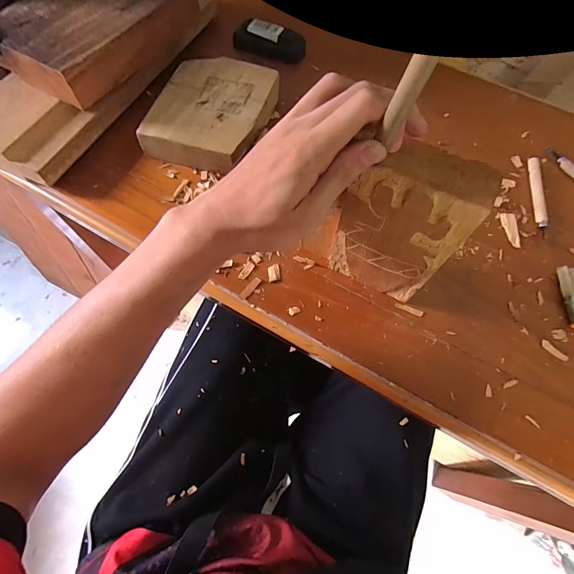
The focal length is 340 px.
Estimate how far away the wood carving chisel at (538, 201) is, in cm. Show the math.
Opposite edges: (532, 157), (543, 236)
Actual span ≈ 10.0 cm
Span in pixels = √((543 − 532)² + (236 − 157)²) = 80 px
Distance from the camera = focal length × actual span ÷ span in pixels = 340 × 10.0 ÷ 80 = 42.5 cm
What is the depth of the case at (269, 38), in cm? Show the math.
Opposite edges: (234, 30), (306, 52)
Actual span ≈ 11.0 cm
Span in pixels = √((306 − 234)² + (52 − 30)²) = 75 px
Distance from the camera = focal length × actual span ÷ span in pixels = 340 × 11.0 ÷ 75 = 49.9 cm
